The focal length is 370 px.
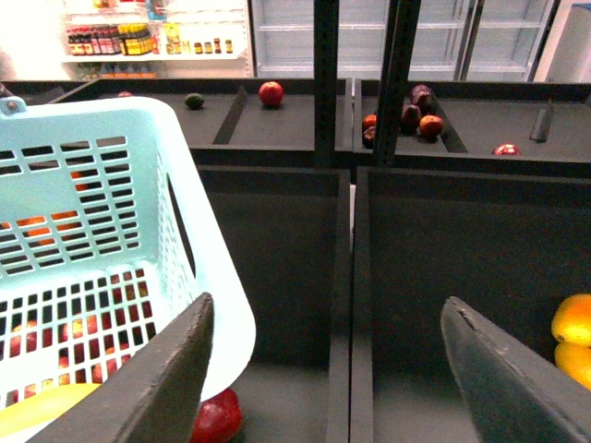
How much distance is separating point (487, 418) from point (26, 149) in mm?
396

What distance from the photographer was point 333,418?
431 millimetres

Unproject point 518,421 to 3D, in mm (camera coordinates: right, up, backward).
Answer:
(45, -39, -73)

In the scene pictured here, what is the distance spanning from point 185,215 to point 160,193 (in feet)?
0.414

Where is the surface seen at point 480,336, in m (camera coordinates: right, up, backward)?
(0.042, -0.025, -0.083)

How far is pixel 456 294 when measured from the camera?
661mm

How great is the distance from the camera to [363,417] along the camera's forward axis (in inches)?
16.86

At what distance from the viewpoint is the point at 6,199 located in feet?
1.097

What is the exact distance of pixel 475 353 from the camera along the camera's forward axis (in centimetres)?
8.6

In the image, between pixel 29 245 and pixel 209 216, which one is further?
pixel 29 245

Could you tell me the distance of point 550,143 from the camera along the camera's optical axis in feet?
3.731

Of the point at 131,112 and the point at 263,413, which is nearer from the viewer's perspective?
the point at 131,112

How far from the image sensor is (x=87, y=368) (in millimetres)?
338

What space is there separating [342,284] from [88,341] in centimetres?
37.9

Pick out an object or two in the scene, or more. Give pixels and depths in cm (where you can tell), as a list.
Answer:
- divider (342,305): 57.5 cm
- red apple (216,417): 43.6 cm
- avocado (194,101)
- basket (120,129): 33.4 cm

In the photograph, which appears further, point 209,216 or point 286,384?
point 286,384

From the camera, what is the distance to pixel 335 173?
2.947 feet

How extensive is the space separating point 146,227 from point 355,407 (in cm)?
32.2
